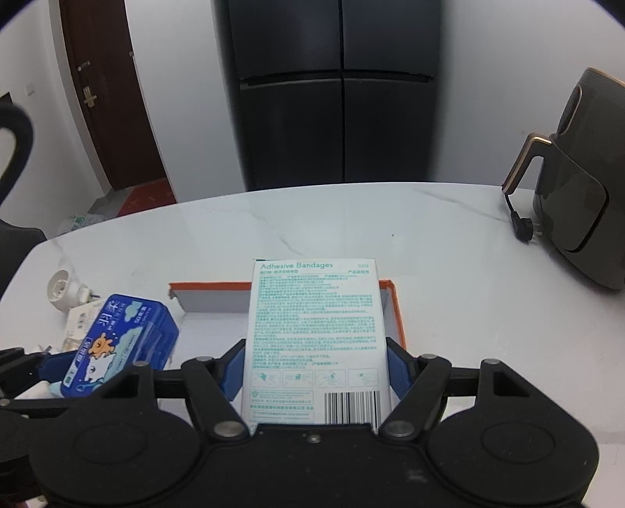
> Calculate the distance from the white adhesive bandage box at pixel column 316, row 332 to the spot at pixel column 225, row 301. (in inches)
7.5 in.
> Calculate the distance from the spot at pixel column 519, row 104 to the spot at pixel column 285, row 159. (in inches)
37.1 in.
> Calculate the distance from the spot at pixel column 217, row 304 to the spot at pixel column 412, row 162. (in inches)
48.1 in.
